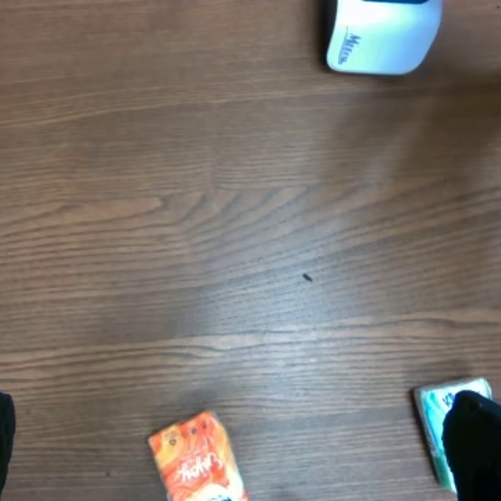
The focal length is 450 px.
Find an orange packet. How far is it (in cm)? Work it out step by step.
Location: (191, 446)
Endpoints: (162, 477), (232, 453)
Apparent size = √((232 − 162)² + (477 − 453)²) = 74 px
True size ≈ 5.2 cm
Distance = focal length × true size / apparent size = 450 × 5.2 / 74 = 31.6 cm
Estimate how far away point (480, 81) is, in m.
0.434
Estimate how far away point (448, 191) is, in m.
0.405
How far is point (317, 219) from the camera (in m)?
0.395
